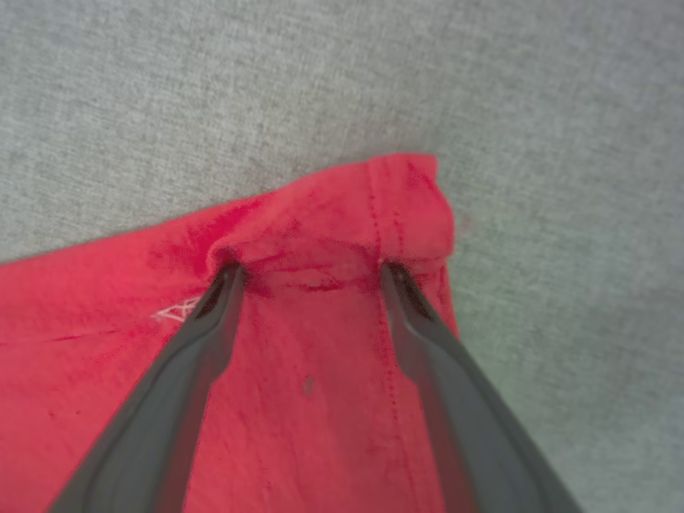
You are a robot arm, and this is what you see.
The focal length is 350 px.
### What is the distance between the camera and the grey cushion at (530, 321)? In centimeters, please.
10.6 centimeters.

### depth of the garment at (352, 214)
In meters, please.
0.095 meters.

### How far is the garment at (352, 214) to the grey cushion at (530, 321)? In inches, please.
2.4 inches.

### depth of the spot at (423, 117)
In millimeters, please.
93 millimeters.

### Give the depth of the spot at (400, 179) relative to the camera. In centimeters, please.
9.5 centimeters.

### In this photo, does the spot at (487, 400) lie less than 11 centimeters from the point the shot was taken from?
Yes.

